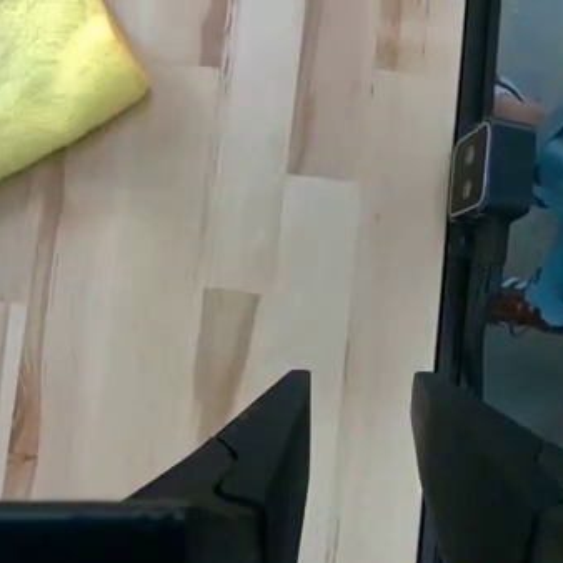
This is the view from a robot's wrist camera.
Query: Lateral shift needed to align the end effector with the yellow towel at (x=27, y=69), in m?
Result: From here, 0.17 meters left.
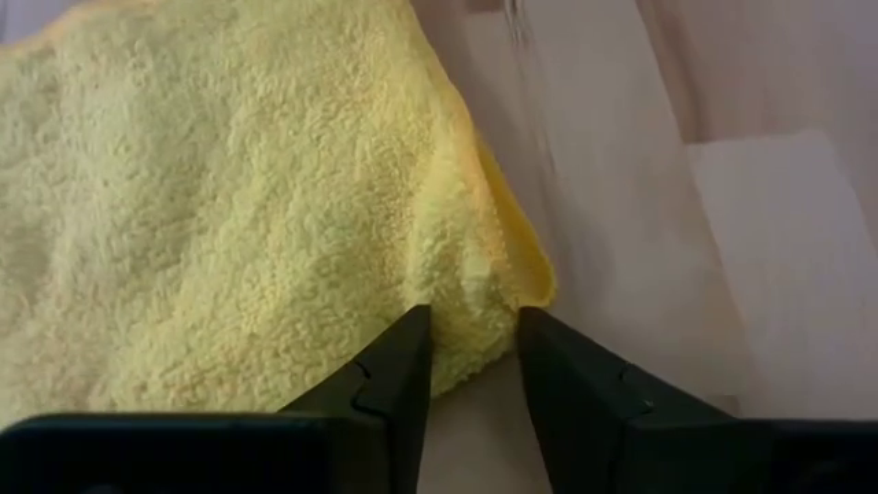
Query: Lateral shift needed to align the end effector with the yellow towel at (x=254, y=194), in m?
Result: From here, 0.06 meters left.
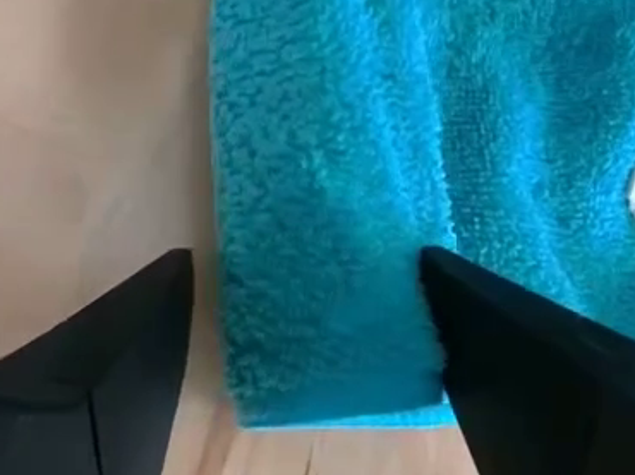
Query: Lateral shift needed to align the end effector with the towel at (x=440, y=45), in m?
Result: From here, 0.04 meters right.
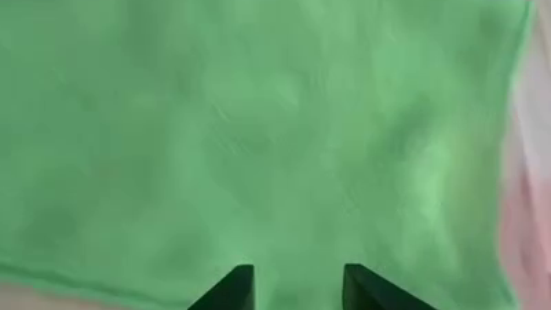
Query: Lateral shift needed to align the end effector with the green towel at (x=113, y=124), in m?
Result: From here, 0.07 meters left.
